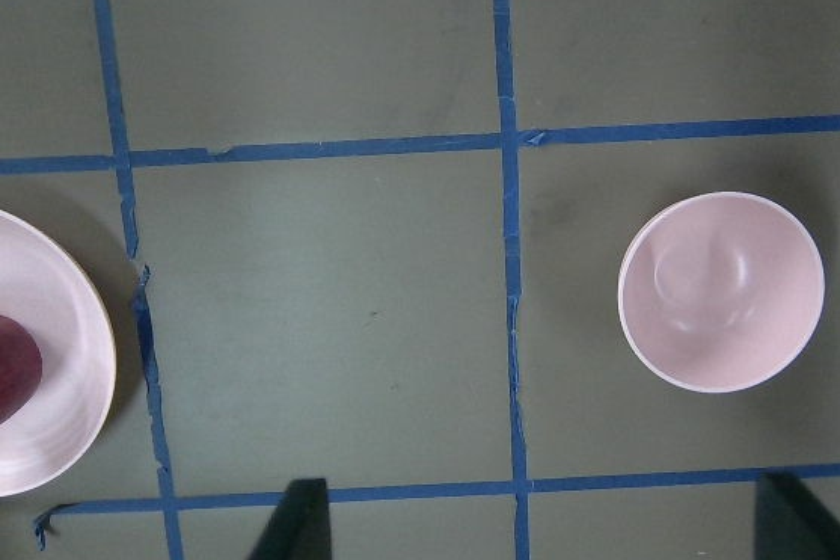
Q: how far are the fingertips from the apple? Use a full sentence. The distance from the fingertips to the apple is 40.8 cm.
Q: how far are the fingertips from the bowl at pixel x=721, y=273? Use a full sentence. The distance from the fingertips to the bowl at pixel x=721, y=273 is 32.5 cm.
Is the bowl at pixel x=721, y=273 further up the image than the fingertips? Yes.
